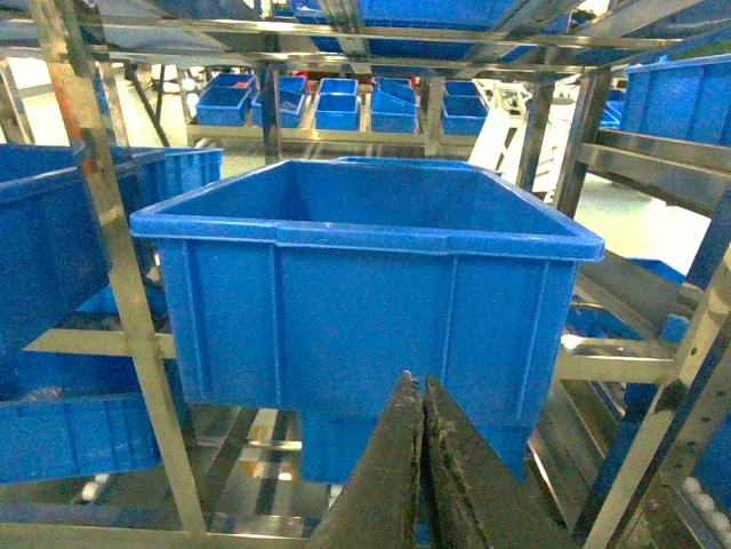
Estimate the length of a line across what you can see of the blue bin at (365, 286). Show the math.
Real size ≈ 31.0 cm
Edges: (163, 271), (567, 301)
Apparent size = √((567 − 163)² + (301 − 271)²) = 405 px
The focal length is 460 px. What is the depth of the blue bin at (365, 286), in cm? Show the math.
Depth = focal length × real size / apparent size = 460 × 31.0 / 405 = 35.2 cm
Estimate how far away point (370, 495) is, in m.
0.07
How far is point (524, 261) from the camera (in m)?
0.33
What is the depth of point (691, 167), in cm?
71.5
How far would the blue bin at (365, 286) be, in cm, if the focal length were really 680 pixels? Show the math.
Depth = focal length × real size / apparent size = 680 × 31.0 / 405 = 52.0 cm
